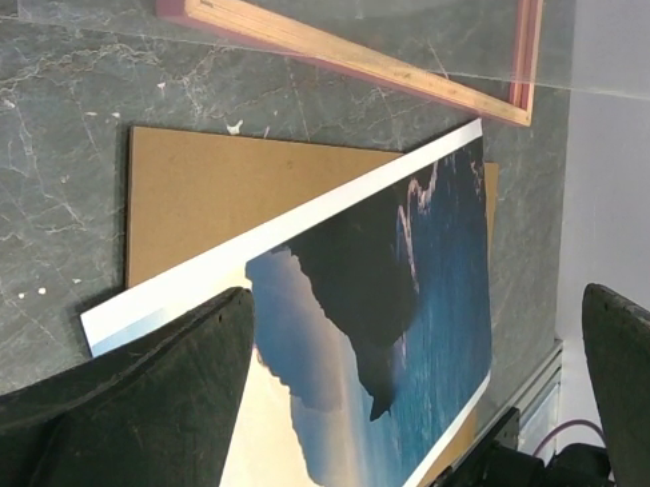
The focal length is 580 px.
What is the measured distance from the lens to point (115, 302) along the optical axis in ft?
0.88

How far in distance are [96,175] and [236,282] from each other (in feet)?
0.30

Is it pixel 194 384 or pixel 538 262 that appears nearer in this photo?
pixel 194 384

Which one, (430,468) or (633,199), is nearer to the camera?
(430,468)

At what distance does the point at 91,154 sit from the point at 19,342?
0.257 ft

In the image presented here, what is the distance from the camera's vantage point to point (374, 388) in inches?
17.48

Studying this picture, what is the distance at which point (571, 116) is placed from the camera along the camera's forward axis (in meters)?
0.78

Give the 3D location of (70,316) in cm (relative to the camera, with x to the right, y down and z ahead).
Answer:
(-10.3, 3.0, 25.8)

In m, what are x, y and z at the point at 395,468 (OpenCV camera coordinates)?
(0.061, 0.190, 0.487)

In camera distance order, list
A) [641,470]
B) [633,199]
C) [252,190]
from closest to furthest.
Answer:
[641,470], [252,190], [633,199]

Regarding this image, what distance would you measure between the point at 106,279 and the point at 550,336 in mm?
713

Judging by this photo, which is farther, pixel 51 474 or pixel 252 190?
pixel 252 190

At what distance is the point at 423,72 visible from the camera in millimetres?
434

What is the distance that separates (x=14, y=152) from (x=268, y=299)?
15.2 cm

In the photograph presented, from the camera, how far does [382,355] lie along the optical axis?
17.58 inches

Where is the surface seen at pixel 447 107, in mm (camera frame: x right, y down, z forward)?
(105, -116, 481)

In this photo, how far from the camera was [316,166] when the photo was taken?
35.6cm

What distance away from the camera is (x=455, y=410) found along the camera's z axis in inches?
22.34

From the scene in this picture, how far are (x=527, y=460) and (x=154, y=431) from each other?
62.2cm

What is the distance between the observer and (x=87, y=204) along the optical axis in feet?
0.84

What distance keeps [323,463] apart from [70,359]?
0.21m

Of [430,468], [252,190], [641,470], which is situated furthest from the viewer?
[430,468]

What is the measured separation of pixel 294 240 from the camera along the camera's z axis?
35.0 centimetres
